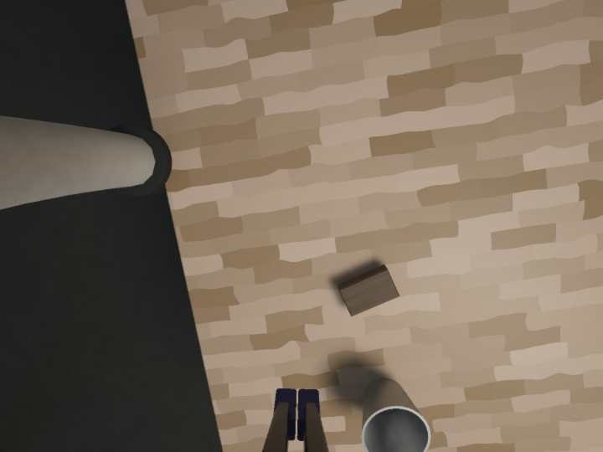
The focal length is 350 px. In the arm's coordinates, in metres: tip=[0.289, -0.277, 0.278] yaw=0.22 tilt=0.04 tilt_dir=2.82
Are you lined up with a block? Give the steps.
Block: at (368, 290)
Going straight down, the gripper lands at: (311, 241)
Gap right in the picture ≈ 0.075 m
Gap up in the picture ≈ -0.055 m
Picture right, in the arm's axes = (cos(yaw), sin(yaw)) = (cos(0.22), sin(0.22)) = (0.976, 0.218)
Picture up, in the arm's axes = (-sin(yaw), cos(yaw)) = (-0.218, 0.976)
Move = gap right * picture right + gap up * picture up = 0.075 * (0.976, 0.218) + (-0.055) * (-0.218, 0.976) = (0.085, -0.037) m
Target = tip + move = (0.289, -0.277) + (0.085, -0.037) = (0.374, -0.314) m
Distance to move = sqrt(0.085^2 + (-0.037)^2) = 0.093 m
Lined up (within 0.02 m)? 0.093 >= 0.02, so no
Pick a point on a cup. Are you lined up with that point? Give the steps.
Cup: at (392, 422)
Going straight down, the gripper lands at: (311, 241)
Gap right in the picture ≈ 0.120 m
Gap up in the picture ≈ -0.242 m
Picture right, in the arm's axes = (cos(yaw), sin(yaw)) = (cos(0.22), sin(0.22)) = (0.976, 0.218)
Picture up, in the arm's axes = (-sin(yaw), cos(yaw)) = (-0.218, 0.976)
Move = gap right * picture right + gap up * picture up = 0.120 * (0.976, 0.218) + (-0.242) * (-0.218, 0.976) = (0.170, -0.210) m
Target = tip + move = (0.289, -0.277) + (0.170, -0.210) = (0.459, -0.487) m
Distance to move = sqrt(0.170^2 + (-0.210)^2) = 0.270 m
Lined up (within 0.02 m)? 0.270 >= 0.02, so no
